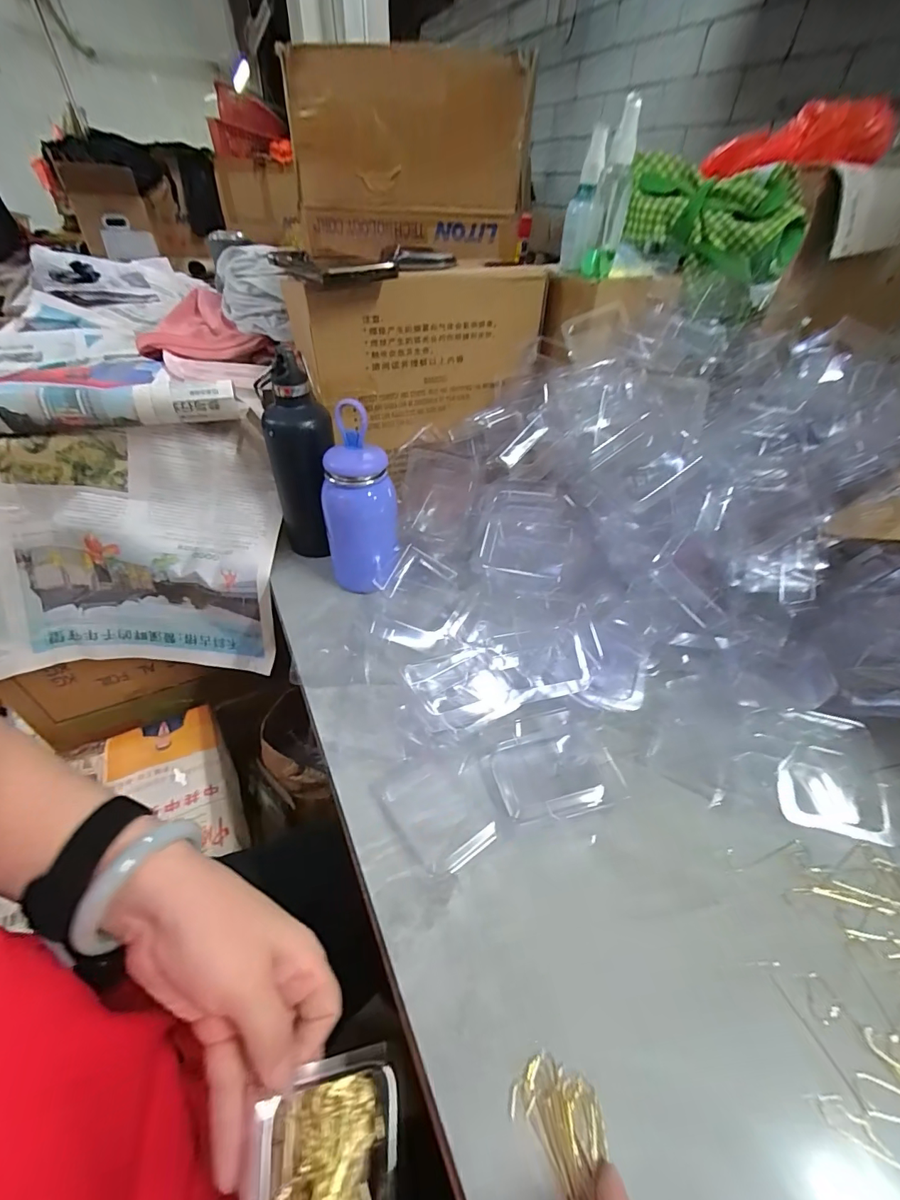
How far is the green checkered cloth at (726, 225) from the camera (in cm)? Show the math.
Opposite edges: (626, 217), (807, 217)
Real size: about 20.6 cm
Apparent size = 807 - 626 = 181 px
Focal length: about 450 px
Depth = focal length * real size / apparent size = 450 * 20.6 / 181 = 51.2 cm
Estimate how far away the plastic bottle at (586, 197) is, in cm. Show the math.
Opposite edges: (599, 122), (566, 271)
Real size: about 16.5 cm
Apparent size = sqrt((599 - 566)^2 + (271 - 122)^2) = 153 px
Depth = focal length * real size / apparent size = 450 * 16.5 / 153 = 48.5 cm
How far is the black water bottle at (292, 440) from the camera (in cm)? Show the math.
Opposite edges: (280, 347), (325, 557)
Real size: about 23.8 cm
Apparent size = sqrt((325 - 280)^2 + (557 - 347)^2) = 215 px
Depth = focal length * real size / apparent size = 450 * 23.8 / 215 = 49.8 cm
